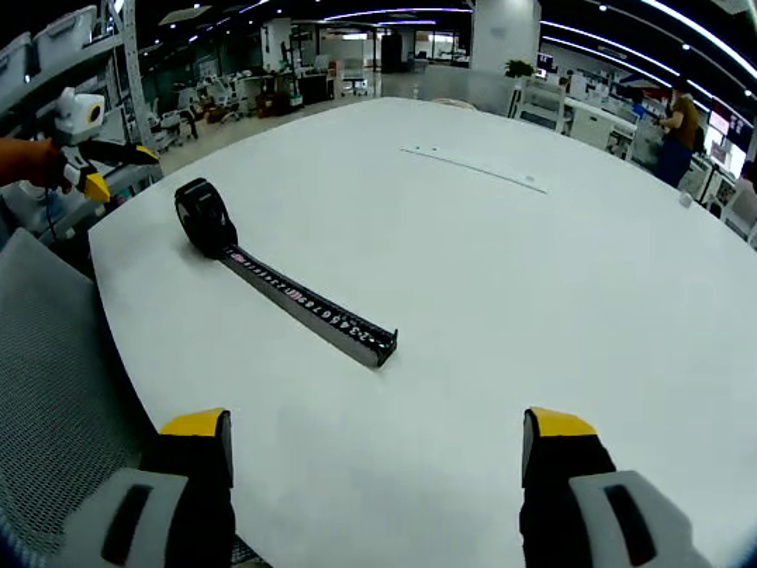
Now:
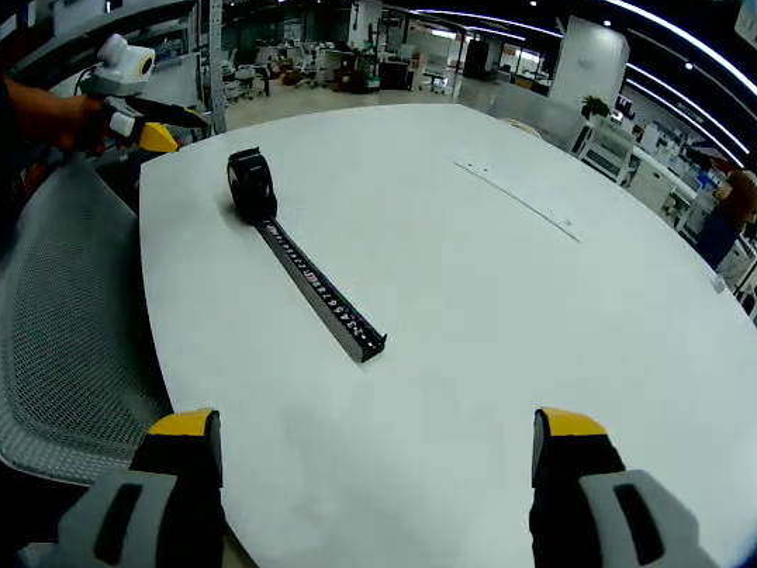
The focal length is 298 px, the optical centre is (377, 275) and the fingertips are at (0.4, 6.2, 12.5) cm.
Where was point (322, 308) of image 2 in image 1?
[316, 322]
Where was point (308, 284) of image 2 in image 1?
[293, 302]
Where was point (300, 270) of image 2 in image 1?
[280, 290]
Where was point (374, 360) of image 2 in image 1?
[389, 362]
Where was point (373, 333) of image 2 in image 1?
[382, 333]
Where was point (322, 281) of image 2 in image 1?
[308, 296]
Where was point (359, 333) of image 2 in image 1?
[366, 338]
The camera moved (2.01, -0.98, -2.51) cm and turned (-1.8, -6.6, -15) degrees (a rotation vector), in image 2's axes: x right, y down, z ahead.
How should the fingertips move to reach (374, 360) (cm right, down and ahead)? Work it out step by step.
Same point in image 1: (389, 362)
Lens distortion: small
Without the rotation = (389, 362) rotated by (1.8, 6.6, 15) degrees = (401, 357)
Disparity in x = 401 - 374 = 27 px
Pixels from centre = 401 - 377 = 24 px
Depth = (focal length * move right - pixels from centre * move ahead) / disparity = (298 * 2.01 - 24 * (-2.51)) / 27 = (598.98 - (-60.24)) / 27 = 659.22 / 27 = 24.4 cm
Right of the camera ~ -0.3 cm
Down from the camera ~ 7.2 cm
Offset = (right, down, depth) - fingertips = (-0.3, 7.2, 24.4) - (0.4, 6.2, 12.5) = (-0.7, 1.0, 11.9) cm
Between the fingers? no
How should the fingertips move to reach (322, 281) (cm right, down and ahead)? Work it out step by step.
Same point in image 1: (308, 296)
Lens distortion: too large to triangulate
Estimated depth ~ 29.2 cm
Right of the camera = (x - centre x) * depth / focal length = (322 - 377) * 29.2 / 298 = -5.4 cm
Down from the camera = (y - centre y) * depth / focal length = (281 - 275) * 29.2 / 298 = 0.6 cm
Offset = (right, down, depth) - fingertips = (-5.4, 0.6, 29.2) - (0.4, 6.2, 12.5) = (-5.8, -5.6, 16.7) cm
Between the fingers? no
